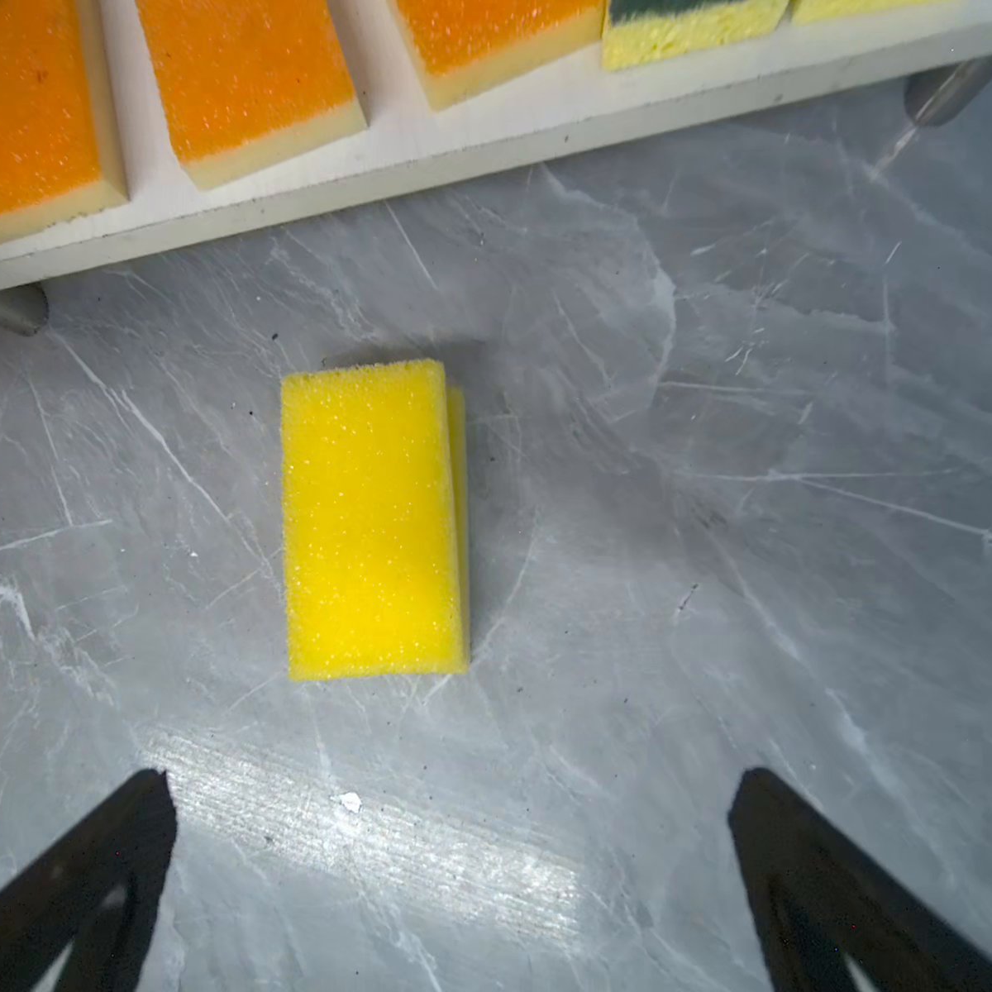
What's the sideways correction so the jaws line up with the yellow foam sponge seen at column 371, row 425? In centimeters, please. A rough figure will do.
left by 4 cm

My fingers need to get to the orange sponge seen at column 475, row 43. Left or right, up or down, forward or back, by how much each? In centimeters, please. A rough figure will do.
right by 0 cm, up by 13 cm and forward by 18 cm

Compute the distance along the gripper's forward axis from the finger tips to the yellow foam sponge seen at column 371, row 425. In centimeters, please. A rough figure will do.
14 cm

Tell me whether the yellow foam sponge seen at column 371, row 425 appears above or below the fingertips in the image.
above

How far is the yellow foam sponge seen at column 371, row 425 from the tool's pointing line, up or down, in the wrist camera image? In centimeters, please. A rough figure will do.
up by 1 cm

